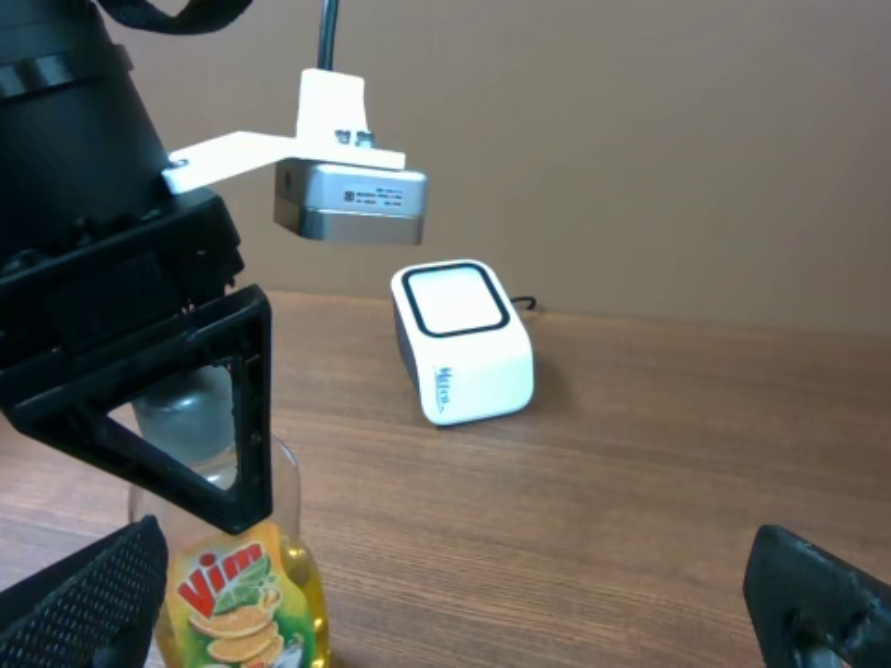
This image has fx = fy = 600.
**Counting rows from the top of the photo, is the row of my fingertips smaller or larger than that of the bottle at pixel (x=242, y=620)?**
Smaller.

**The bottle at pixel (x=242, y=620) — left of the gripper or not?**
Yes.

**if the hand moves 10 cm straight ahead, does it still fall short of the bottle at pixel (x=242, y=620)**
No.

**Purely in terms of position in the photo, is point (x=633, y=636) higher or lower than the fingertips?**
Lower.

